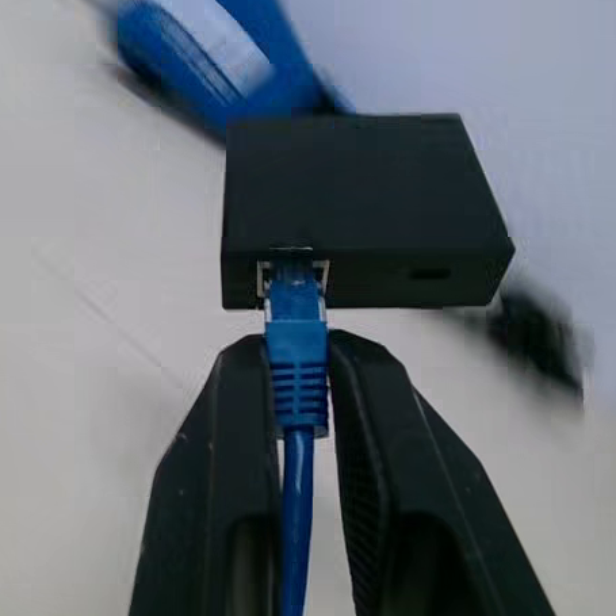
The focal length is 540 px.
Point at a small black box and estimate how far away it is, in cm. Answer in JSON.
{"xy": [387, 199], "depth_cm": 10.6}
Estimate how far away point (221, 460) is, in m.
0.064
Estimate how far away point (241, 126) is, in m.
0.122
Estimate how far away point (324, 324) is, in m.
0.094
